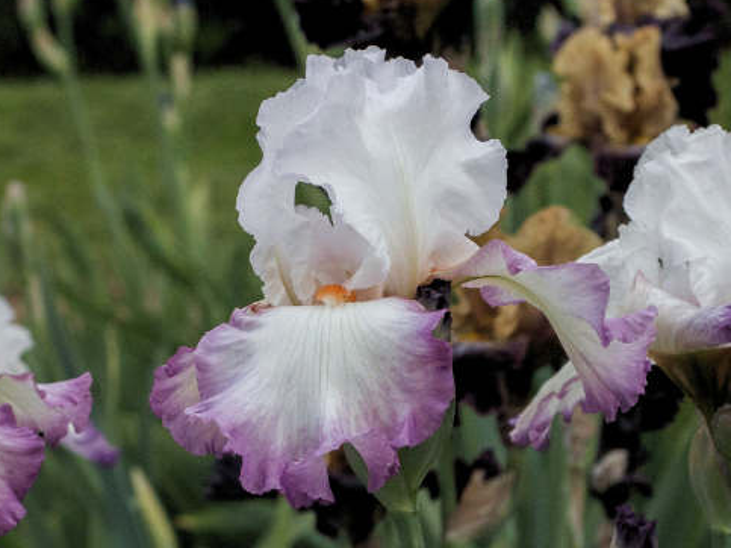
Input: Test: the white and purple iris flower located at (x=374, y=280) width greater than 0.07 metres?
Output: Yes.
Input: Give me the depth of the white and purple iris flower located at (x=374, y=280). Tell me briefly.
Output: About 0.554 metres from the camera.
